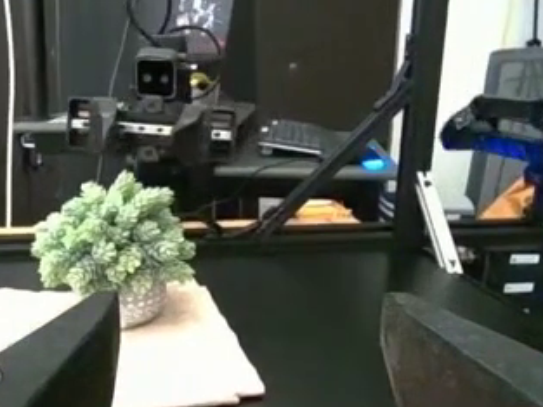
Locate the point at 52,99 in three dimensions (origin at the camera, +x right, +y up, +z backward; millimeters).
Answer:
(-527, 252, -1300)

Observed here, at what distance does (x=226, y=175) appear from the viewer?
42.29 inches

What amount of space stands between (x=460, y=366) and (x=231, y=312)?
51.7 centimetres

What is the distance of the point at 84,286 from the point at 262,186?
0.63 meters

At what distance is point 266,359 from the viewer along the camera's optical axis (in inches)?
19.59

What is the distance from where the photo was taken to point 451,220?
93.2cm

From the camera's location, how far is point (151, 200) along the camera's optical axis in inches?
20.30

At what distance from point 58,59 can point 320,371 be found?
1.10 metres

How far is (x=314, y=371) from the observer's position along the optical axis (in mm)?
484

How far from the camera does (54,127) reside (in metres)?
1.12

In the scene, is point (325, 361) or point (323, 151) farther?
point (323, 151)

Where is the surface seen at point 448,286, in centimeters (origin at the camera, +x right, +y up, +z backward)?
(20.3, -9.8, -69.4)

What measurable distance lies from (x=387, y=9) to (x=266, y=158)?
223.3 centimetres

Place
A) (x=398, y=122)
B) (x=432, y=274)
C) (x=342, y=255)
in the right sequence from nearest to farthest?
(x=432, y=274) → (x=342, y=255) → (x=398, y=122)

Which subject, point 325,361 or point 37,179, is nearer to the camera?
point 325,361

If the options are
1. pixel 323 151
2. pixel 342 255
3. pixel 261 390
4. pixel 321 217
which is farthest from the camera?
pixel 323 151

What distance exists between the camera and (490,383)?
76 millimetres

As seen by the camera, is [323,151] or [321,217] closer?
[321,217]

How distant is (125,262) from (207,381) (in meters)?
0.12

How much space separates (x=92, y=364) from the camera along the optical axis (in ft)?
0.27

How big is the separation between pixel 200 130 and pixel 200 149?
0.02 m

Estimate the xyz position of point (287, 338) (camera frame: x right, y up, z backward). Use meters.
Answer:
(0.013, -0.128, -0.537)

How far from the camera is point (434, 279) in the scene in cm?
71.1
